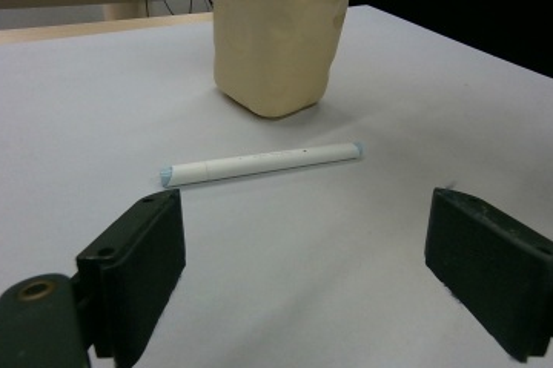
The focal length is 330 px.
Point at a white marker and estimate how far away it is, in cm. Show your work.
Position in the image: (261, 163)
Edges: (162, 178), (361, 147)
Apparent size = √((361 - 162)² + (178 - 147)²) = 201 px
Physical size ≈ 14.4 cm
Depth = focal length × physical size / apparent size = 330 × 14.4 / 201 = 23.6 cm
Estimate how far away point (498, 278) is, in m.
0.074
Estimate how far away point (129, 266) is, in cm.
6.6
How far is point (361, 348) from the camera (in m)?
0.152
